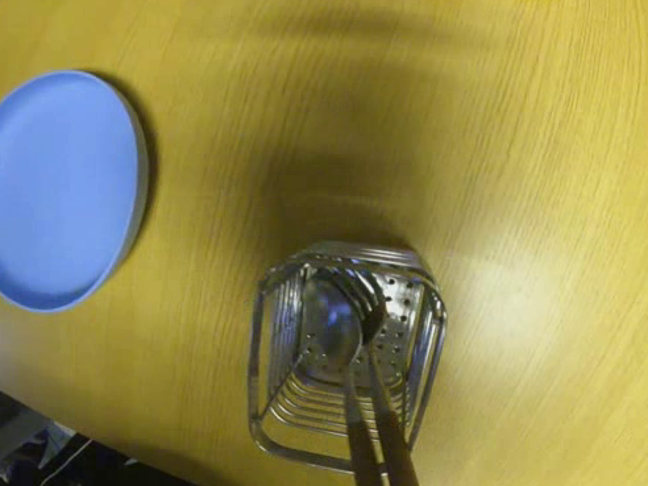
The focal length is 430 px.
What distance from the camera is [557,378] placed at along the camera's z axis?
239 mm

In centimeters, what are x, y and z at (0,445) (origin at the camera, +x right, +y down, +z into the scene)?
(-104.4, 64.6, 93.5)

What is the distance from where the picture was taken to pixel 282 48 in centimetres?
25.7

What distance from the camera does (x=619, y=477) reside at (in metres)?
0.231

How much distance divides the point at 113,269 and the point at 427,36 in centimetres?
26.6

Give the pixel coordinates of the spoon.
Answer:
(333, 323)

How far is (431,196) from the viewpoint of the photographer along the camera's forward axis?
0.248 metres

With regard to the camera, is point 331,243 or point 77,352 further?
point 77,352

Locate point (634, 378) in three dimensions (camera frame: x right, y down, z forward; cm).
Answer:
(21.4, 8.9, 22.6)

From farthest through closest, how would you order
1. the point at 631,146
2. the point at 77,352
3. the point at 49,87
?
the point at 77,352 > the point at 49,87 > the point at 631,146

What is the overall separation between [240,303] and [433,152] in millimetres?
164

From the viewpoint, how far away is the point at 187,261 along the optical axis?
0.926ft

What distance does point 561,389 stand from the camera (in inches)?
9.41

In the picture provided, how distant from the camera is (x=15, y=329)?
324mm

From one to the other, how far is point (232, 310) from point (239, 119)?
5.70 inches

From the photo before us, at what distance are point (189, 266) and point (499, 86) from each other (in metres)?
0.239

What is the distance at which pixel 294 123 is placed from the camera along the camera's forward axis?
0.260m

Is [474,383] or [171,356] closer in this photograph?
[474,383]
